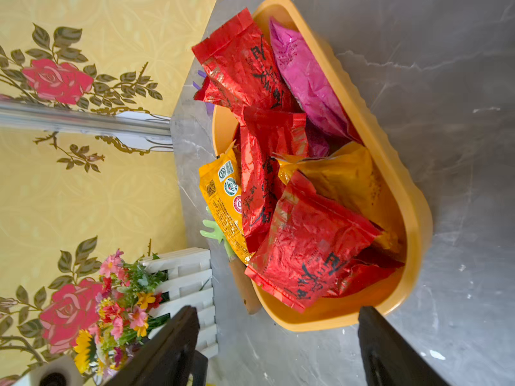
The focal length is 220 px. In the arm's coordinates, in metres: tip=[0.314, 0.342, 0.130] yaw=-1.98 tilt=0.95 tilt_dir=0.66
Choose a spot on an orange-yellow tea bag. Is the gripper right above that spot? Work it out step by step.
Orange-yellow tea bag: at (345, 177)
Going straight down, the gripper lands at: (362, 273)
Offset right in the image: about 0.005 m, after correcting for the viewing angle (in raw pixels, the point is left of the landing spot)
Offset up in the image: about 0.057 m
Image right, in the arm's axes = (cos(yaw), sin(yaw)) = (cos(-1.98), sin(-1.98)) = (-0.398, -0.917)
Image up, in the arm's axes = (-sin(yaw), cos(yaw)) = (0.917, -0.398)
Move = offset right * image right + offset up * image up = 0.005 * (-0.398, -0.917) + 0.057 * (0.917, -0.398) = (0.050, -0.027) m
New position = tip + move = (0.314, 0.342) + (0.050, -0.027) = (0.364, 0.315) m
Length of the move = sqrt(0.050^2 + (-0.027)^2) = 0.057 m
Lined up (within 0.02 m)? 0.057 >= 0.02, so no
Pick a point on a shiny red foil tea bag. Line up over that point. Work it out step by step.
Shiny red foil tea bag: at (234, 55)
Going straight down, the gripper lands at: (362, 273)
Offset right in the image: about -0.089 m
Offset up in the image: about 0.148 m
Image right, in the arm's axes = (cos(yaw), sin(yaw)) = (cos(-1.98), sin(-1.98)) = (-0.398, -0.917)
Image up, in the arm's axes = (-sin(yaw), cos(yaw)) = (0.917, -0.398)
Move = offset right * image right + offset up * image up = -0.089 * (-0.398, -0.917) + 0.148 * (0.917, -0.398) = (0.171, 0.023) m
New position = tip + move = (0.314, 0.342) + (0.171, 0.023) = (0.485, 0.365) m
Length of the move = sqrt(0.171^2 + 0.023^2) = 0.173 m
Lined up already (within 0.02 m)? 0.173 >= 0.02, so no
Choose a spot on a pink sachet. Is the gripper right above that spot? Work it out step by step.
Pink sachet: at (304, 78)
Going straight down, the gripper lands at: (362, 273)
Offset right in the image: about -0.046 m
Offset up in the image: about 0.127 m
Image right, in the arm's axes = (cos(yaw), sin(yaw)) = (cos(-1.98), sin(-1.98)) = (-0.398, -0.917)
Image up, in the arm's axes = (-sin(yaw), cos(yaw)) = (0.917, -0.398)
Move = offset right * image right + offset up * image up = -0.046 * (-0.398, -0.917) + 0.127 * (0.917, -0.398) = (0.135, -0.008) m
New position = tip + move = (0.314, 0.342) + (0.135, -0.008) = (0.449, 0.334) m
Length of the move = sqrt(0.135^2 + (-0.008)^2) = 0.135 m
Lined up (within 0.02 m)? 0.135 >= 0.02, so no
